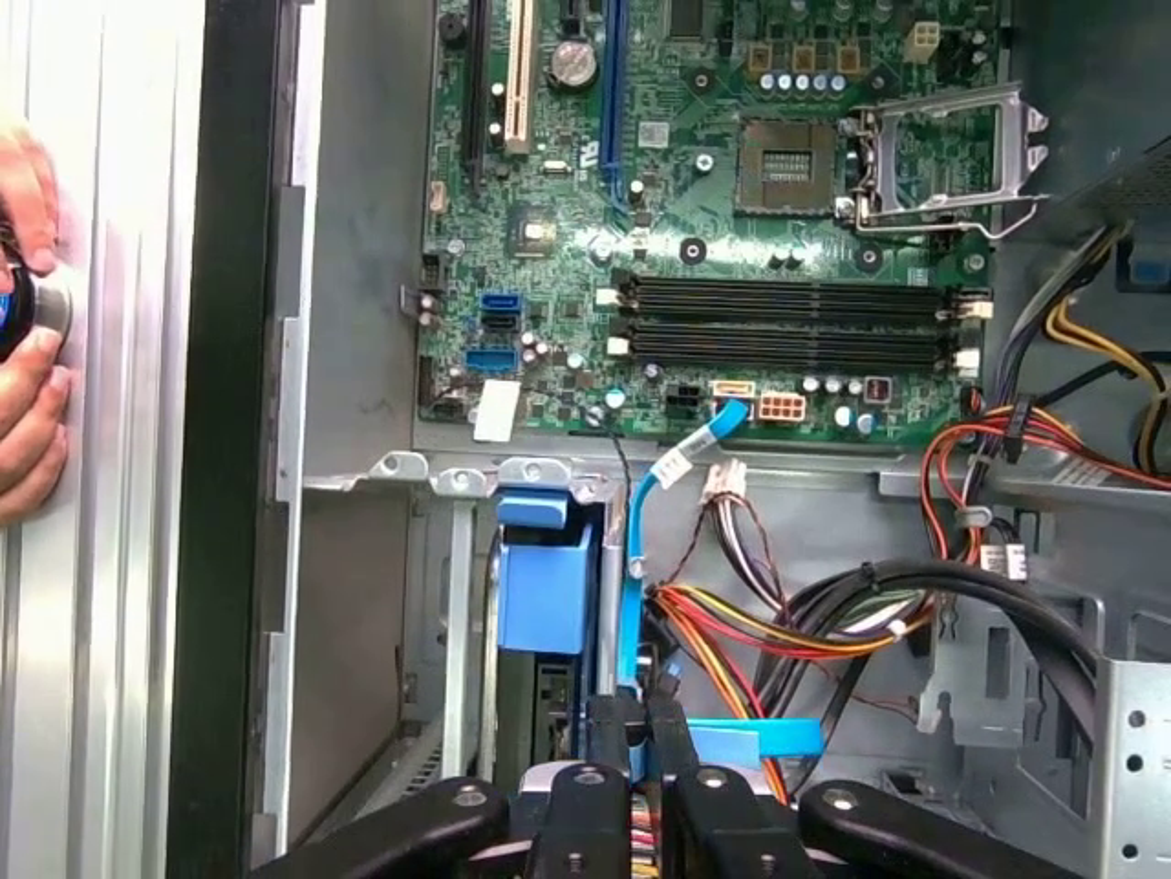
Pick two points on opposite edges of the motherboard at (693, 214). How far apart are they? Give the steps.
Actual span ≈ 23.1 cm
Edges: (427, 203), (981, 226)
Apparent span = √((981 - 427)² + (226 - 203)²) = 554 px
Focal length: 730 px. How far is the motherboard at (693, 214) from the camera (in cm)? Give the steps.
Depth = focal length · actual span / apparent span = 730 · 23.1 / 554 = 30.4 cm
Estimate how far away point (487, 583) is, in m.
0.189
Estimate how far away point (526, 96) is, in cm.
30.4
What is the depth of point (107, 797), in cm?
35.7
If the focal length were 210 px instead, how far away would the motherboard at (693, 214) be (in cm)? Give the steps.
Depth = focal length · actual span / apparent span = 210 · 23.1 / 554 = 8.8 cm
